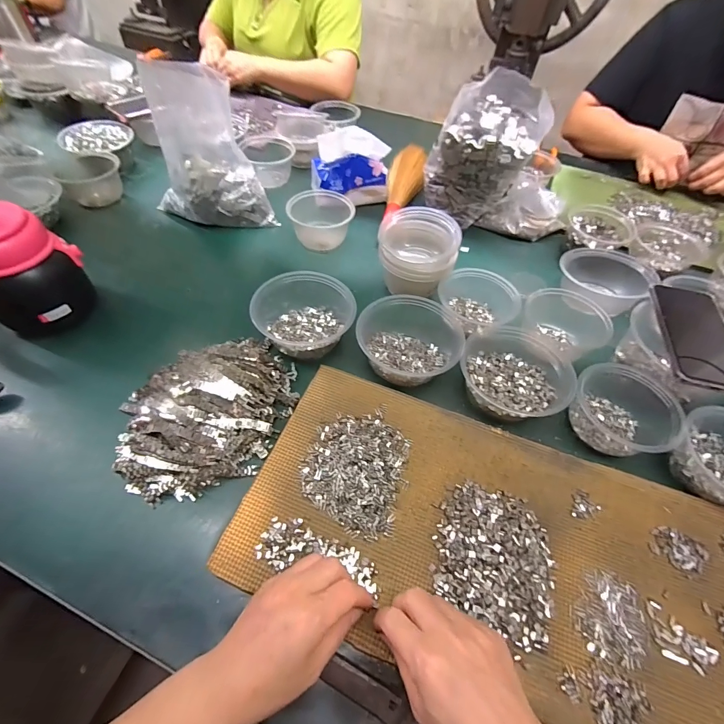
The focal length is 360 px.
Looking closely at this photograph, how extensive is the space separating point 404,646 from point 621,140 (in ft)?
3.487

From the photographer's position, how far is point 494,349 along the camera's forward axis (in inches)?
19.65

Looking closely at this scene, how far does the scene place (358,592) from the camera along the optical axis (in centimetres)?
28.0

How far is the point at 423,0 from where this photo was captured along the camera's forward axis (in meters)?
1.417

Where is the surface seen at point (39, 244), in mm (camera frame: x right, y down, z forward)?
(-395, -142, 430)

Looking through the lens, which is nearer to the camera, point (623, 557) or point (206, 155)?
point (623, 557)

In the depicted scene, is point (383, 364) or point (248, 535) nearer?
point (248, 535)

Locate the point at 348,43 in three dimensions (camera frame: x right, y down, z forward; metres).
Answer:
(-0.036, -0.802, 0.935)

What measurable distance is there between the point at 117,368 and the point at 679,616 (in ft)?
2.302

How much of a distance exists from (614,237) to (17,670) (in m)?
1.537

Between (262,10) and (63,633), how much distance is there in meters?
1.639

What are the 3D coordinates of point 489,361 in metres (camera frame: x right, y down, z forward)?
(0.171, 0.001, 0.485)

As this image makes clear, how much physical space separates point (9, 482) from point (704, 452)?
30.93 inches

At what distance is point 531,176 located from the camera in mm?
787

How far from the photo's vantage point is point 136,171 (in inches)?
29.95

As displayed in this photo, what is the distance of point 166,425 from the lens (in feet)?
1.189

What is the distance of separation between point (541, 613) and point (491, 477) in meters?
0.130

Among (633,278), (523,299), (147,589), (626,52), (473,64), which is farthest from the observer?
(473,64)

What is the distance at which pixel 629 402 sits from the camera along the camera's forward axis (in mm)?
498

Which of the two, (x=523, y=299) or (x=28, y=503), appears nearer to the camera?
(x=28, y=503)

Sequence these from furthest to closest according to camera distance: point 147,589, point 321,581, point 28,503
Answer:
1. point 28,503
2. point 147,589
3. point 321,581

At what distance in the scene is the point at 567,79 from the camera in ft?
4.887

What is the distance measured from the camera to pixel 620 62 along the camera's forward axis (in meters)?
0.832
